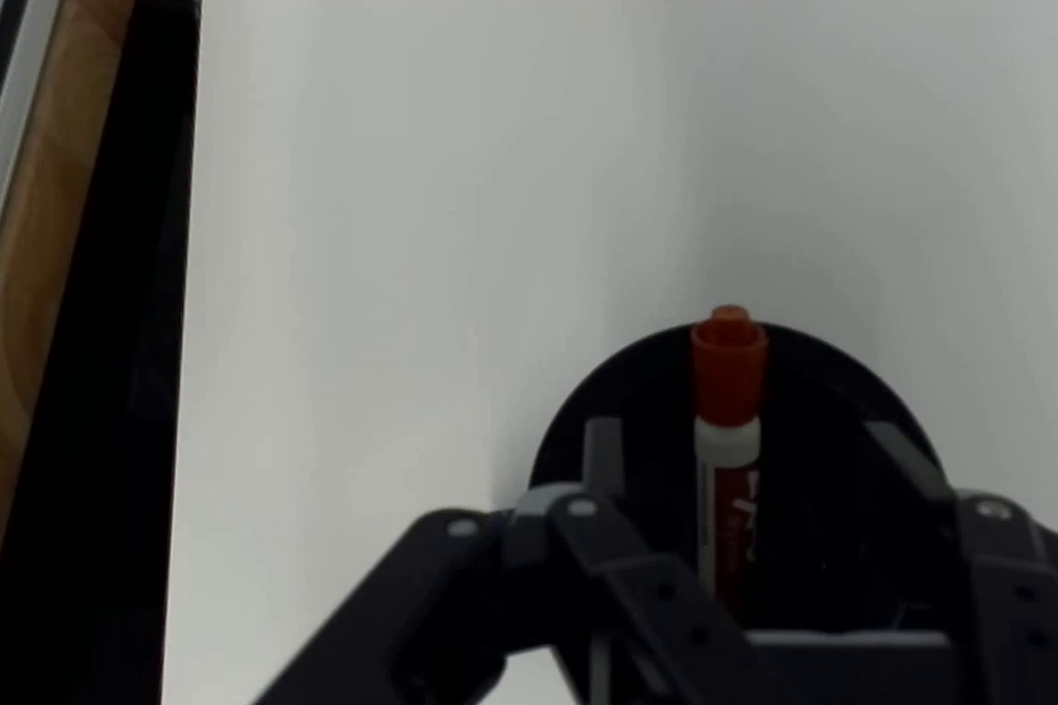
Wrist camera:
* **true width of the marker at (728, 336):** 14 millimetres
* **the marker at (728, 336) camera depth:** 175 millimetres
